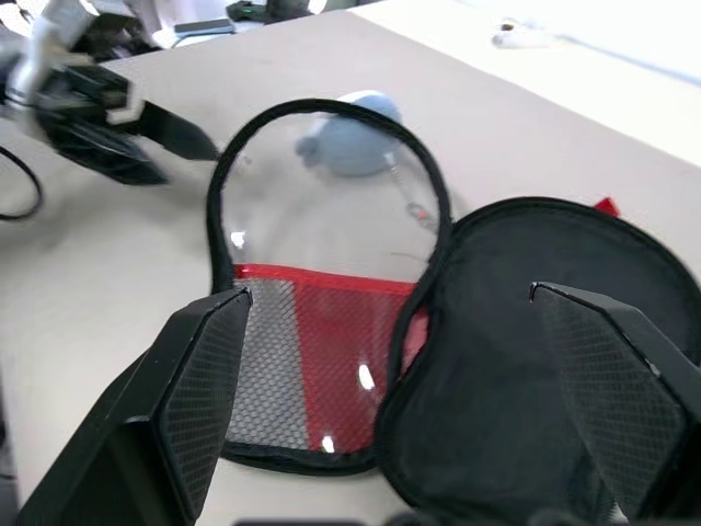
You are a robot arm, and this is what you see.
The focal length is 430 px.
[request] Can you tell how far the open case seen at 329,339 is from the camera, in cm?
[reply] It's roughly 26.4 cm from the lens.
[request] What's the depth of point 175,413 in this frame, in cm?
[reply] Roughly 6.4 cm.
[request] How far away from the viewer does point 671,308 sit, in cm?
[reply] 28.7 cm, roughly.
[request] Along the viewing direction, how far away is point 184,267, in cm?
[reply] Around 30.8 cm.
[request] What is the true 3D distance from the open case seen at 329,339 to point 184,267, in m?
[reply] Around 0.122 m, point to point.
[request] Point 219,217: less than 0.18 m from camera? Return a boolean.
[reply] false
